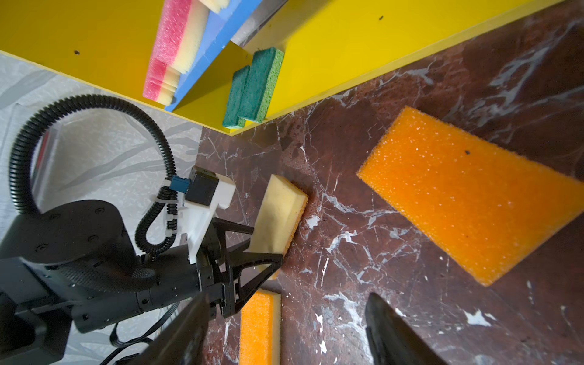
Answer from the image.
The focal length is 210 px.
The orange sponge at 487,202 is not as close as the green sponge at 234,122 to which side edge of the photo, left or right? -> left
If this shot were printed on clear film and looked at from the front, would the green sponge at 234,122 appear on the right or left of the orange sponge at 487,202? -> left
If objects in the photo were listed from top to bottom, which of the green sponge at 234,122 or the orange sponge at 487,202 would come earlier? -> the green sponge
